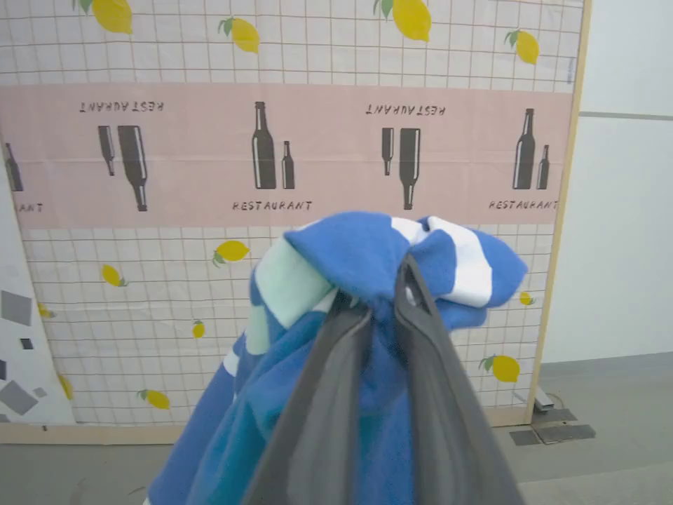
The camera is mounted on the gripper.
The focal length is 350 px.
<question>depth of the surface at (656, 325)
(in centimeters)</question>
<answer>109.5</answer>
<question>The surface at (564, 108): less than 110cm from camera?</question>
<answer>yes</answer>
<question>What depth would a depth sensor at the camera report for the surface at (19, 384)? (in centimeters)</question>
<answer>91.9</answer>
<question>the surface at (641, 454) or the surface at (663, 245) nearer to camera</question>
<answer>surface at (641, 454)</answer>
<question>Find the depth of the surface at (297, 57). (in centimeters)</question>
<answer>68.9</answer>
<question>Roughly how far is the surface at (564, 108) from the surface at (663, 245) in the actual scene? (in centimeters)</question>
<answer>70.0</answer>
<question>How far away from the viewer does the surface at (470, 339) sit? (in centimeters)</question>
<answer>88.7</answer>
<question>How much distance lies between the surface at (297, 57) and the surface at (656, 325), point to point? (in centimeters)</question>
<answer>144.8</answer>
